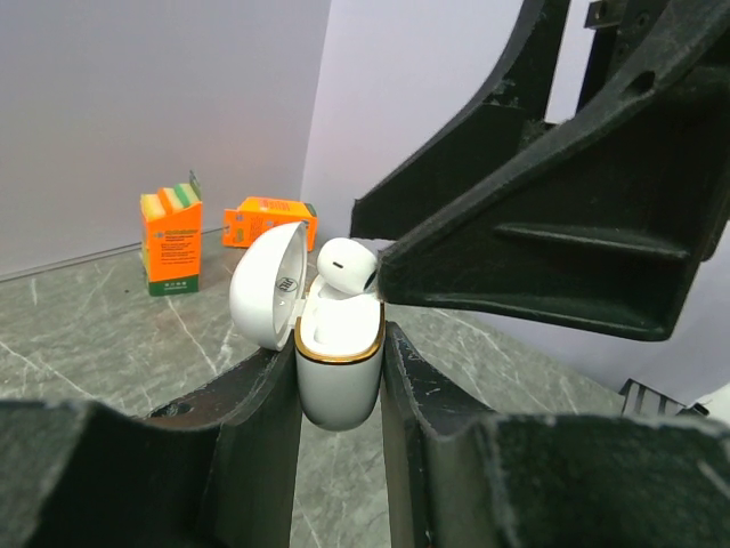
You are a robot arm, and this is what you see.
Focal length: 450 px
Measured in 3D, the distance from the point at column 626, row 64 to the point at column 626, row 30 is 0.045 m.
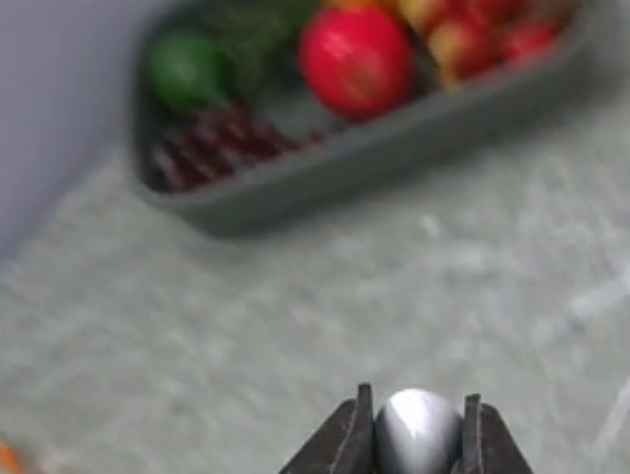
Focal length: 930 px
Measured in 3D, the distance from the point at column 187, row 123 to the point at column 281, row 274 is 0.145 m.
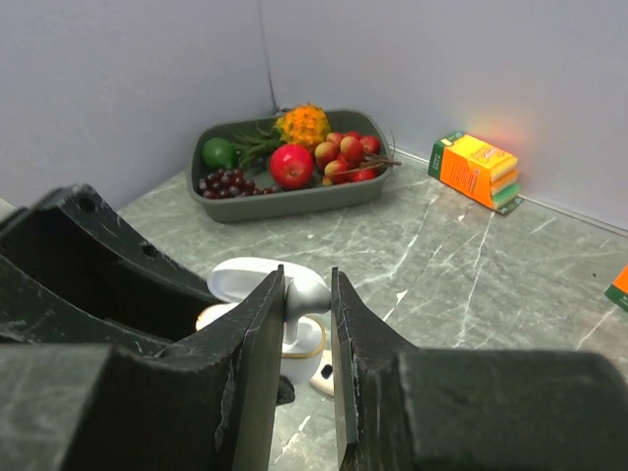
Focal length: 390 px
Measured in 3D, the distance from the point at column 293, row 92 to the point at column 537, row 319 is 0.694 m.
